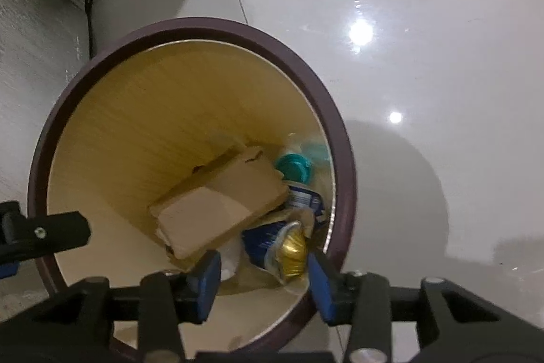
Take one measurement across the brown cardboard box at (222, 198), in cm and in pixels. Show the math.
Actual span ~ 13.1 cm
Edges: (164, 239), (272, 164)
Span in the image = sqrt((272 - 164)**2 + (239 - 164)**2) = 131 px
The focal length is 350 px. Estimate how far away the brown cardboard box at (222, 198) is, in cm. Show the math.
Depth = focal length * actual span / span in the image = 350 * 13.1 / 131 = 35.0 cm
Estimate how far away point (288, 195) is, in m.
0.396
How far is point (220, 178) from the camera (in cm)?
34.5
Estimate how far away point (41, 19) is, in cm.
42.4
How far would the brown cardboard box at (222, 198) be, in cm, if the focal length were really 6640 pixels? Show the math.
Depth = focal length * actual span / span in the image = 6640 * 13.1 / 131 = 664.0 cm
